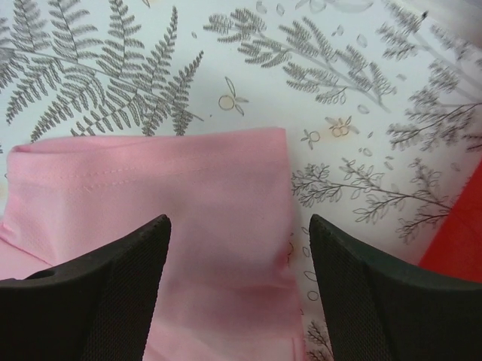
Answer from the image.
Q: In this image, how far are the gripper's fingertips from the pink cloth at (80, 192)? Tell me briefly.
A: 9.1 cm from the fingertips.
